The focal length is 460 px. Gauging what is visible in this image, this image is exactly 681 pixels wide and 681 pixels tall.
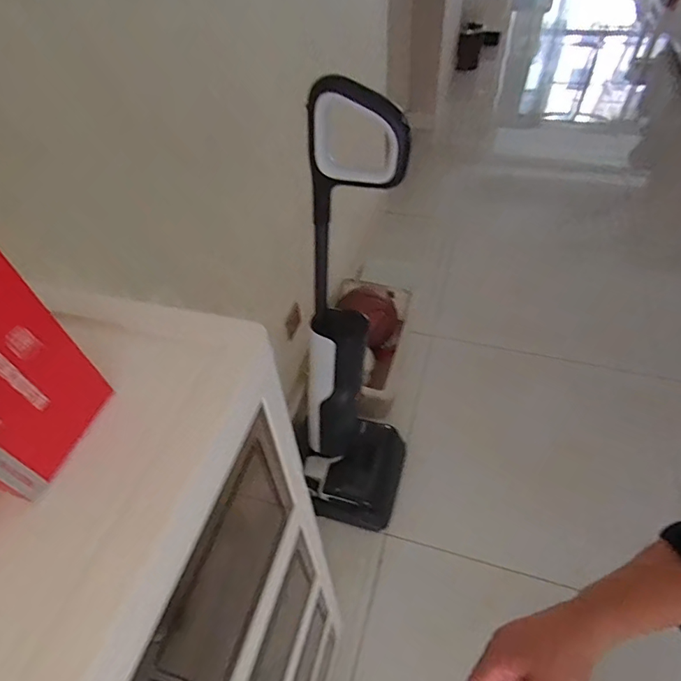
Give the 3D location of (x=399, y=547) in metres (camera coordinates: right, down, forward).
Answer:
(0.172, 0.608, 1.353)

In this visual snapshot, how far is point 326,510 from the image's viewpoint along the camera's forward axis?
53.58 inches

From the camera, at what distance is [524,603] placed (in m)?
1.27

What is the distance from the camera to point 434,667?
1.20 m

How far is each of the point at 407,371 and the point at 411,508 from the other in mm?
729

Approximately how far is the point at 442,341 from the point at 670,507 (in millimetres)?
1056

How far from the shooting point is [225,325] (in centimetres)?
35.6

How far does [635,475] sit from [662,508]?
14.8 cm

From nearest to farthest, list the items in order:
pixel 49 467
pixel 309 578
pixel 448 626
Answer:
pixel 49 467 → pixel 309 578 → pixel 448 626

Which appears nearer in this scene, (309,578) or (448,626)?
(309,578)

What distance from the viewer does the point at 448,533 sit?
4.588 feet

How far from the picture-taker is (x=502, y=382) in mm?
2027

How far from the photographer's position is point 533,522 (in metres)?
1.75

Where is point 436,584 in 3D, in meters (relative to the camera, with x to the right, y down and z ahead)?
(0.272, 0.694, 1.312)

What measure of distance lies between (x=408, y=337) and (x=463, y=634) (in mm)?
1142

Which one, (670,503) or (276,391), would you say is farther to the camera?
(670,503)

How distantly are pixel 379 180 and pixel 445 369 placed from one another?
4.820 ft

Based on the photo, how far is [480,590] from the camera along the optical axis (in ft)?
4.28

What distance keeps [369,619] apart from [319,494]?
35.2 centimetres

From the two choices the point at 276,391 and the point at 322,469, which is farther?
the point at 322,469

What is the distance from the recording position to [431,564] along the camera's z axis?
1.34m

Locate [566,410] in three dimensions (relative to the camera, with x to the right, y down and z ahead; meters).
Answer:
(0.946, 0.293, 1.957)

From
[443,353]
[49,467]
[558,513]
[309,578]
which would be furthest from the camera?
[443,353]
